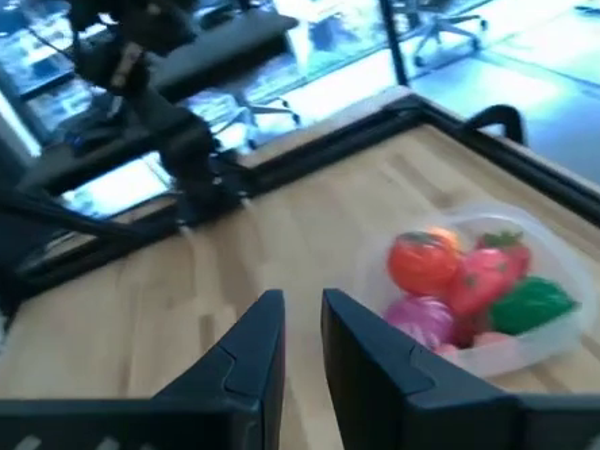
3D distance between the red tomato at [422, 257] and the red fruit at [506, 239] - 0.087 m
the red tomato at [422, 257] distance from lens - 0.355 m
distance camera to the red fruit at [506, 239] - 0.381 m
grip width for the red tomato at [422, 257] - 0.054 m
